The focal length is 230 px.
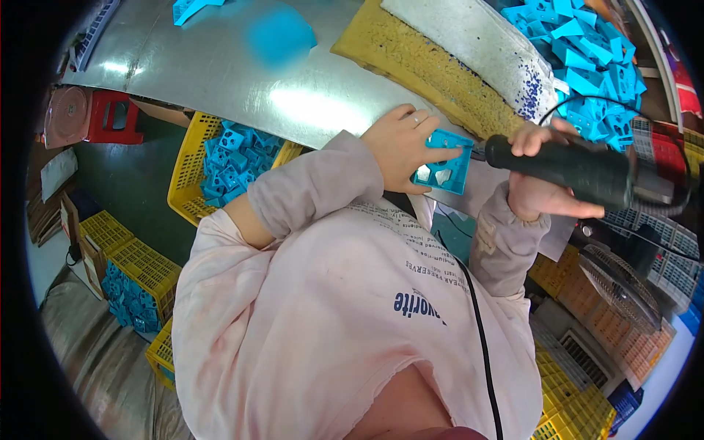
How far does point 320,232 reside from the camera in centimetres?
24.9

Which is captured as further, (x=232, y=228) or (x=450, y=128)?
(x=450, y=128)

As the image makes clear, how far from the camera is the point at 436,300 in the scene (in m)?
0.208

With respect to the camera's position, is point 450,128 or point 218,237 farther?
point 450,128

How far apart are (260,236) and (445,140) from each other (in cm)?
28.9

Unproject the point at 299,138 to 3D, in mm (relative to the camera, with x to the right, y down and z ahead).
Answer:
(-105, -111, 309)

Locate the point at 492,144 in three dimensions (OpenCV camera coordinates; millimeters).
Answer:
(144, -82, 230)

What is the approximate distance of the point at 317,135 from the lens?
31.4 cm

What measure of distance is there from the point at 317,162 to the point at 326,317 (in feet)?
0.572

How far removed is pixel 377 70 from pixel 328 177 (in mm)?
180

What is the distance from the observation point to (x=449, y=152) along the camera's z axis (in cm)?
29.0

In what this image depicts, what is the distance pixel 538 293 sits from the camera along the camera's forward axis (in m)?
1.390

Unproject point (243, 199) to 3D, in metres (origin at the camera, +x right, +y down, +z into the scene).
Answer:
(-0.169, -0.020, 0.267)

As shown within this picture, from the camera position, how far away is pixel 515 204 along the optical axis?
0.742ft

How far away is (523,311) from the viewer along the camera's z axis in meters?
0.275

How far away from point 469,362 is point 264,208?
0.272 meters

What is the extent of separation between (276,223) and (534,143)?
295mm

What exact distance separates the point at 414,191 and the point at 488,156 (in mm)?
120

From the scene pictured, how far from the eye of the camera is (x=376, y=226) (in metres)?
0.272

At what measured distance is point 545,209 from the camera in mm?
177
